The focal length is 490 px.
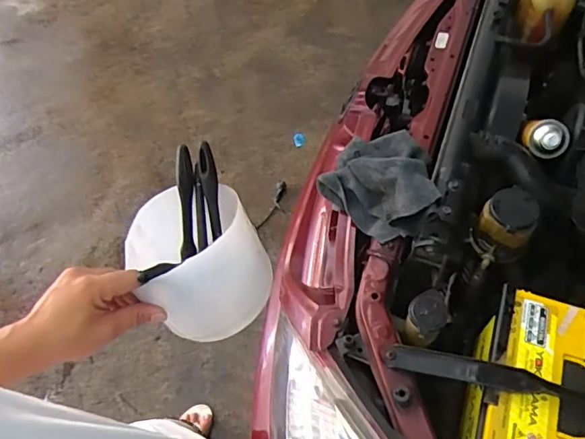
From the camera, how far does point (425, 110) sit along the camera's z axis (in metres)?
0.948

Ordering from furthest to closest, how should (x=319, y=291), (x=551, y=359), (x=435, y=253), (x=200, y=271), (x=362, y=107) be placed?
(x=362, y=107) → (x=319, y=291) → (x=435, y=253) → (x=551, y=359) → (x=200, y=271)

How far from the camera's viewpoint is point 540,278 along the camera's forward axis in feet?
3.042

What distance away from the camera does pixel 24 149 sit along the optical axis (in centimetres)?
205.6

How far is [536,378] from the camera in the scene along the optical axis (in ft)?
2.072

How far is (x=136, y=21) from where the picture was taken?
2.418m

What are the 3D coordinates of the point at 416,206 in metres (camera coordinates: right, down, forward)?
(0.190, -0.020, 0.759)

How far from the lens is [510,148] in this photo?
0.818 m

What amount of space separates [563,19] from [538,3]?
70mm

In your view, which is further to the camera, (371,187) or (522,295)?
(371,187)

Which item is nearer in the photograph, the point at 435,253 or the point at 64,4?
the point at 435,253

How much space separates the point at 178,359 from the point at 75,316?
1180 millimetres

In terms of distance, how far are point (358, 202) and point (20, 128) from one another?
5.945 feet

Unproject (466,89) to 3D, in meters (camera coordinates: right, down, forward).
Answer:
(0.326, -0.242, 0.924)

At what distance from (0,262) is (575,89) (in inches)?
72.15

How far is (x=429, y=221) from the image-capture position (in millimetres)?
759

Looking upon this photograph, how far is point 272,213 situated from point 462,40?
1.022 metres

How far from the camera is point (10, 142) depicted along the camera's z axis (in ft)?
6.783

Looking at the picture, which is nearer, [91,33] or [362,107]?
[362,107]

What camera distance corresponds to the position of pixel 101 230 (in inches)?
73.85

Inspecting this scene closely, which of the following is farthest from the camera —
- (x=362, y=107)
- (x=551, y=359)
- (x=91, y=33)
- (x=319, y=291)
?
(x=91, y=33)

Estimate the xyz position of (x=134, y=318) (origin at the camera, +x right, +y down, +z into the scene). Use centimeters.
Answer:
(-16.9, 10.6, 53.0)

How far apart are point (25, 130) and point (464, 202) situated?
76.73 inches
